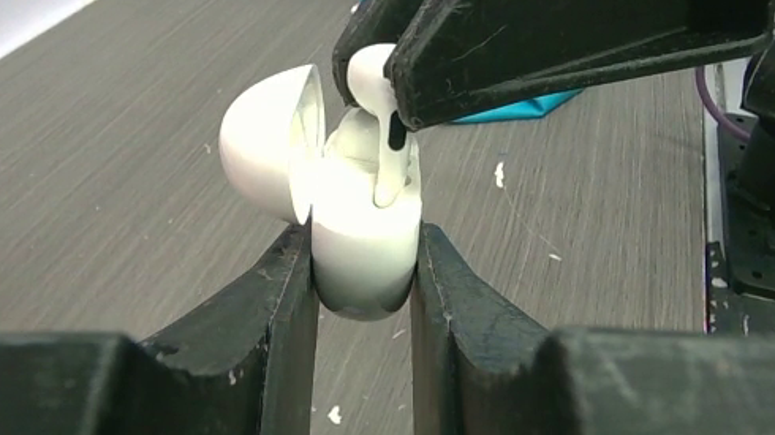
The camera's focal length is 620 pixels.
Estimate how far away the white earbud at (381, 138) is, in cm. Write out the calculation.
Real span: about 2.9 cm
Edges: (368, 47), (391, 203)
Span in the image = sqrt((391 - 368)^2 + (203 - 47)^2) = 158 px
Distance from the camera = focal length * real span / span in the image = 620 * 2.9 / 158 = 11.4 cm
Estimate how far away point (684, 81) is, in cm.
59.0
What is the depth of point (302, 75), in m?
0.129
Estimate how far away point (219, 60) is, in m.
0.652
